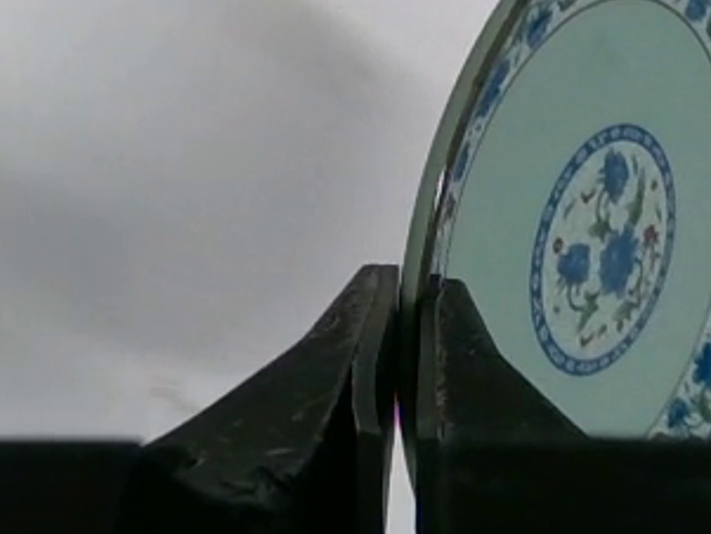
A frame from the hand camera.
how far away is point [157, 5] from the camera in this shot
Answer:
About 36.0cm
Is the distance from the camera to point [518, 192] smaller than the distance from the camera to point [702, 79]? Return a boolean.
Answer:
True
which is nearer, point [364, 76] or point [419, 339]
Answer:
Point [419, 339]
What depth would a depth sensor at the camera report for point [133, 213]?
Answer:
About 36.6cm
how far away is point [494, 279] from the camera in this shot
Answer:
About 16.6cm
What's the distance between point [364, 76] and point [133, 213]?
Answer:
About 13.2cm
